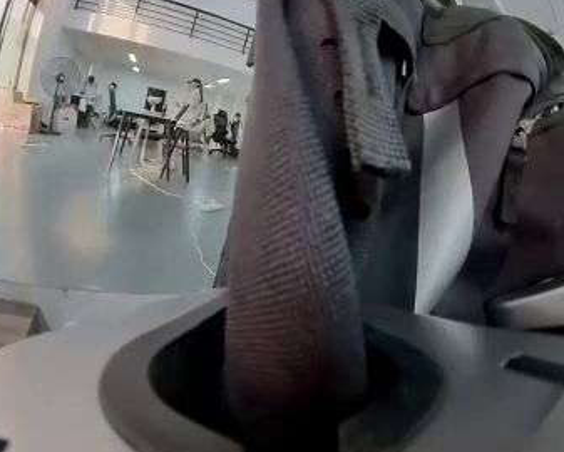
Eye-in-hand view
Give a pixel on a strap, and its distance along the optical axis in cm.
(300, 243), 7cm

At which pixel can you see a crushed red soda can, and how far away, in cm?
This image doesn't seem to have a crushed red soda can in it.

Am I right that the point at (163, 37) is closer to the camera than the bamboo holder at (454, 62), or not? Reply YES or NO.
This image doesn't seem to have a bamboo holder in it.

